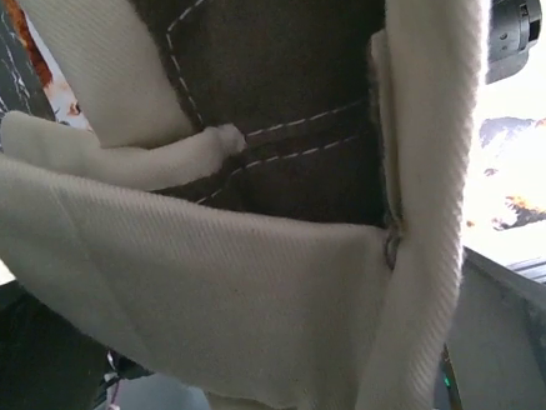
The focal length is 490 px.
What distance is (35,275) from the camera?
0.288 ft

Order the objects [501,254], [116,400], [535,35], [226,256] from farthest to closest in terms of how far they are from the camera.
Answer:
1. [501,254]
2. [116,400]
3. [535,35]
4. [226,256]

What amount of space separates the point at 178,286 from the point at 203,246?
1.0 cm

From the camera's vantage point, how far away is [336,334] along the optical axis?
0.089 meters

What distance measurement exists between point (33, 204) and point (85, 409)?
2.60 inches

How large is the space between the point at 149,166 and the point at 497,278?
0.249 feet

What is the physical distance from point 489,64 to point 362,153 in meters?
0.248

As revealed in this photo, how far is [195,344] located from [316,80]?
5.2cm

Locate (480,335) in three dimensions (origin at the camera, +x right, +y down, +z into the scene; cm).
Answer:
(4.7, 3.0, 11.2)

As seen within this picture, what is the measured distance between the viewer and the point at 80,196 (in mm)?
77

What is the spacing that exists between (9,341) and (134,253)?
1.18 inches

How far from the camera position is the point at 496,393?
0.104m

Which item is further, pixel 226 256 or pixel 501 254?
pixel 501 254

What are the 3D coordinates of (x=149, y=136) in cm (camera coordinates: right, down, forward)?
(-2.1, -1.2, 8.3)

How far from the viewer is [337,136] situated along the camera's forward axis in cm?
8.2

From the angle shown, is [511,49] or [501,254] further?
[501,254]

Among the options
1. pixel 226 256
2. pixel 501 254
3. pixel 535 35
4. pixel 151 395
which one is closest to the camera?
pixel 226 256

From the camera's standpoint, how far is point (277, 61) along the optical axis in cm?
7.7

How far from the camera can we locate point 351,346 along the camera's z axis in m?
0.089

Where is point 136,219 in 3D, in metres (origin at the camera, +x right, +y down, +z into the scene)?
(-0.021, 0.002, 0.077)

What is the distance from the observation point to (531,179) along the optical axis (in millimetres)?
824

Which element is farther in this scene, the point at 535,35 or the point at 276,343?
the point at 535,35

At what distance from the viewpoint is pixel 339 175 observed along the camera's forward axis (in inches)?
3.30
